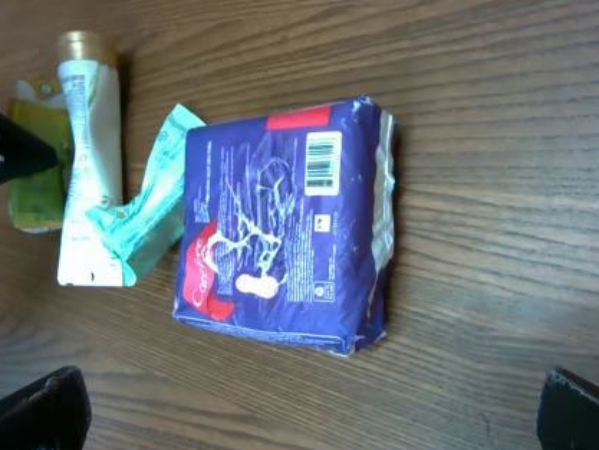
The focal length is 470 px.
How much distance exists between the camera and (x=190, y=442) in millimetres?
339

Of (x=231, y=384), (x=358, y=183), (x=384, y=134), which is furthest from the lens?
(x=231, y=384)

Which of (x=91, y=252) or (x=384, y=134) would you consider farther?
(x=91, y=252)

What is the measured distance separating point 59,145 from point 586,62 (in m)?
0.385

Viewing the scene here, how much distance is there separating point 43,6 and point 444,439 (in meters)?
0.576

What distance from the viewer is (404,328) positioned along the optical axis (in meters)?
0.268

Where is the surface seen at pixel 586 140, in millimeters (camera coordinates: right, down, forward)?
(146, -43, 231)

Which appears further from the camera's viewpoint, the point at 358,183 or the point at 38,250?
the point at 38,250

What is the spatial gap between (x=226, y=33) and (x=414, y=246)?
22.9 centimetres

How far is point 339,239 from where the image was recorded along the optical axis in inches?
9.02

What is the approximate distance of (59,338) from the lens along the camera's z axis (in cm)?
43.2

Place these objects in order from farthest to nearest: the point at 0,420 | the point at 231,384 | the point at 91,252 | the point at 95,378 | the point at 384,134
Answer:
the point at 95,378, the point at 91,252, the point at 231,384, the point at 384,134, the point at 0,420

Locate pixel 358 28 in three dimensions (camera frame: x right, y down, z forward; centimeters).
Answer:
(3.9, -13.1, 30.8)

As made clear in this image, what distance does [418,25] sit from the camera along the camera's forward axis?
0.939 ft

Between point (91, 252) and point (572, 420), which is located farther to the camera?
point (91, 252)

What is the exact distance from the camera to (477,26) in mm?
267

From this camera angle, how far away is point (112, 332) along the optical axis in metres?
0.395

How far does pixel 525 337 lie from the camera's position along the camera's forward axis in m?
0.235

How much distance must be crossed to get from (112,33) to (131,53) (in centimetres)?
4.1

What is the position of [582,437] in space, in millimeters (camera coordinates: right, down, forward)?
(49, 37, 79)

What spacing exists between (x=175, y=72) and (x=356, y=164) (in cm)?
23.2

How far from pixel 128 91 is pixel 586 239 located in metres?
0.379

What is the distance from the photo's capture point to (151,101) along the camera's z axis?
0.405 metres
